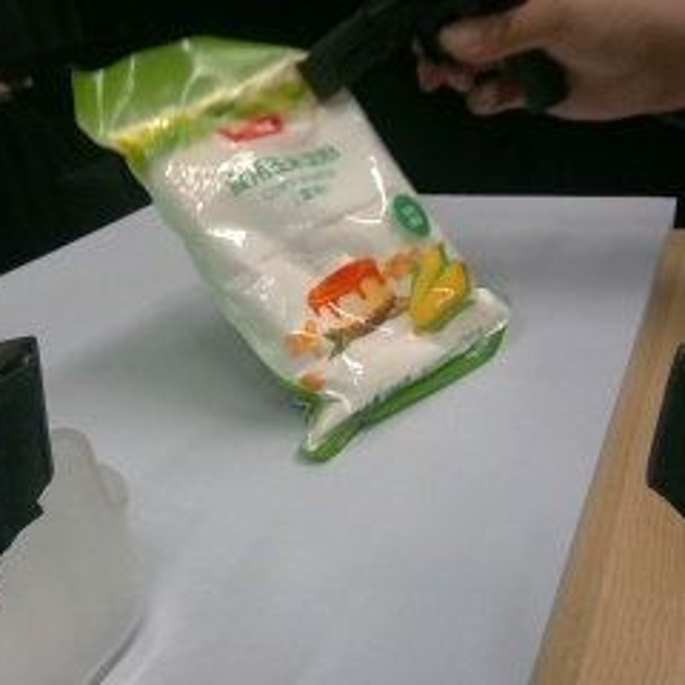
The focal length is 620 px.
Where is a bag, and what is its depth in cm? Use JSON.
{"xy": [315, 244], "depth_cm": 30.6}
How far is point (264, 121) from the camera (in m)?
0.318
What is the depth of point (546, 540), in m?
0.216
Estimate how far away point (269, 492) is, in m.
0.259
